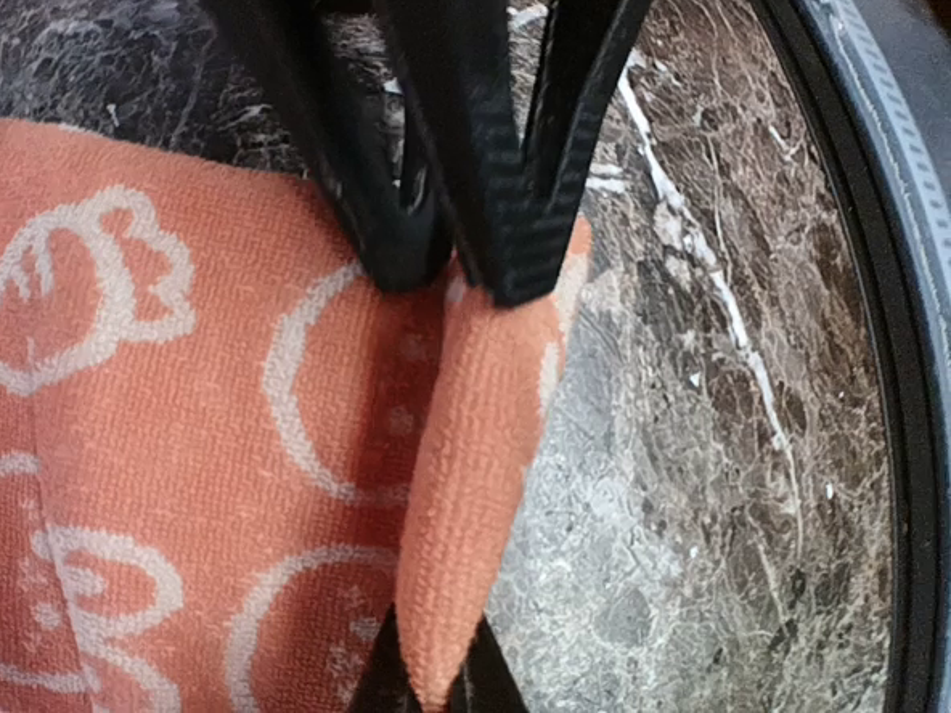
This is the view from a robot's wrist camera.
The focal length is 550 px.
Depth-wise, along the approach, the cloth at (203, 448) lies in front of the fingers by 0.5 inches.
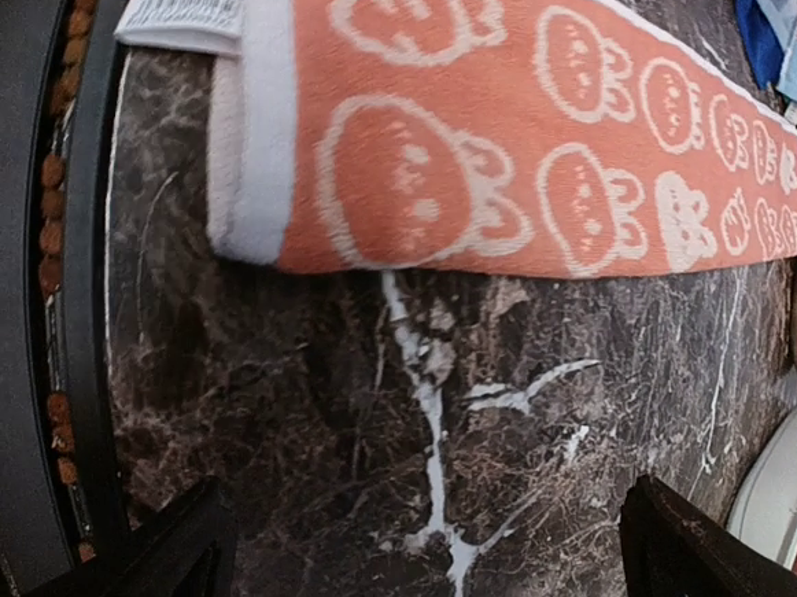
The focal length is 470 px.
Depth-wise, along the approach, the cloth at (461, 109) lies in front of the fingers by 3.0 inches.
